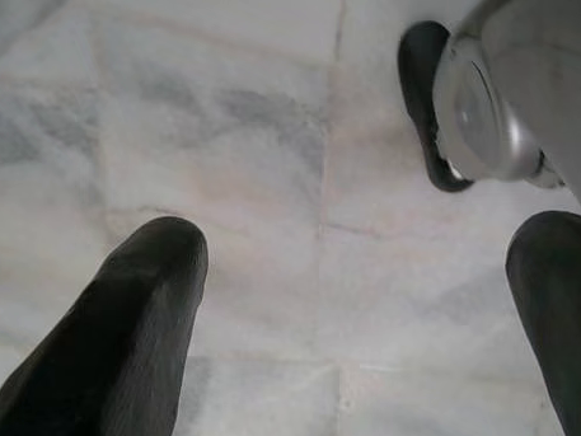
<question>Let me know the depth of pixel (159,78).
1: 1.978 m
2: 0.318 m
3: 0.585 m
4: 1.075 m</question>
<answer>3</answer>
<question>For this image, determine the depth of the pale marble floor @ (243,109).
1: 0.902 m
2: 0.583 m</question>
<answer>2</answer>
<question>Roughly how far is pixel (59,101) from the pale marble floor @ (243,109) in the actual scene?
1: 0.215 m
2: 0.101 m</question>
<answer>1</answer>
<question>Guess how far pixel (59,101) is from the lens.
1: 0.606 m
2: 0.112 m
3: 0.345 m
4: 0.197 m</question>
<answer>1</answer>
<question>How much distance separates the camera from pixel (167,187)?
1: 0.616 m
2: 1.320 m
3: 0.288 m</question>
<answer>1</answer>
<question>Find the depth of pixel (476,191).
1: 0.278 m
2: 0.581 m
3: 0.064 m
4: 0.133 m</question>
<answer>2</answer>
